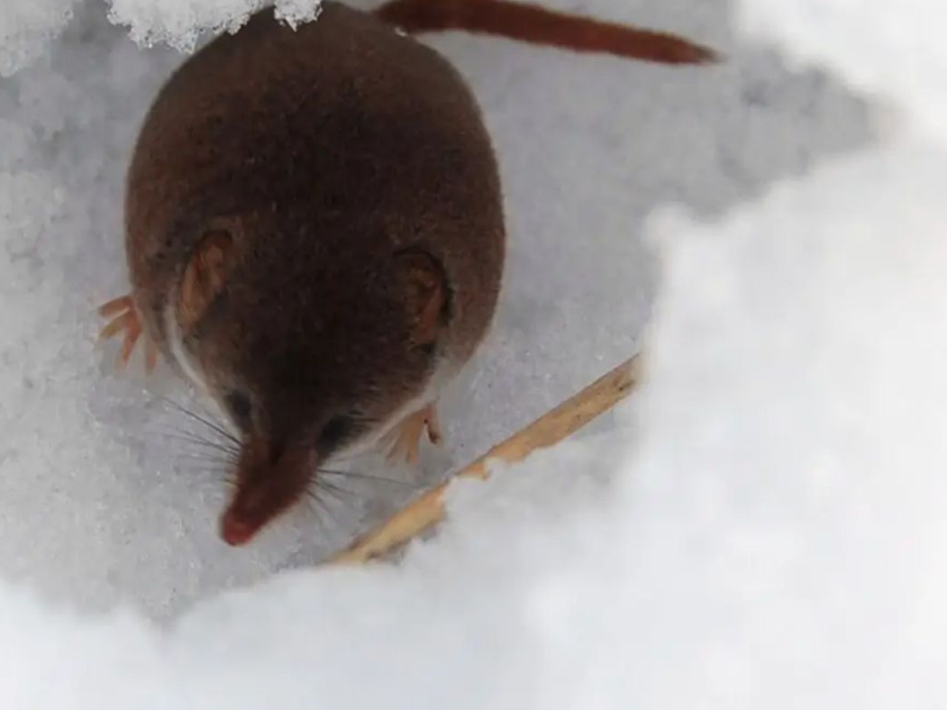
The brown shrew appears at a camera distance of 7 inches.
Relative to the camera, the spot at [72, 149] sits at a depth of 9 inches.
The camera sees the dry straw at a depth of 8 inches.
Out of the spot at [716, 413] and the spot at [43, 365], the one further from the camera is the spot at [43, 365].
Measured from the camera, the spot at [233, 72] is 8 inches away.
